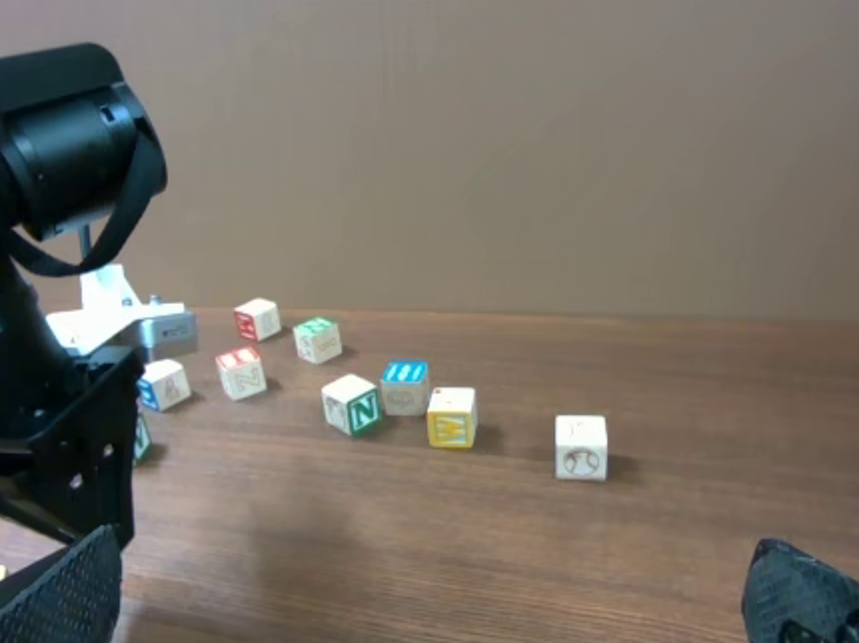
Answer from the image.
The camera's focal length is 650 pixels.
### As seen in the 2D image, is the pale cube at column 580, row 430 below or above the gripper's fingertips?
Above.

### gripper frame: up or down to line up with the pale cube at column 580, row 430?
Down.

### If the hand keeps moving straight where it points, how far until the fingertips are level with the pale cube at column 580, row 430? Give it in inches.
Roughly 10.5 in.

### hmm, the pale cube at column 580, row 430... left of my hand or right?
Right.

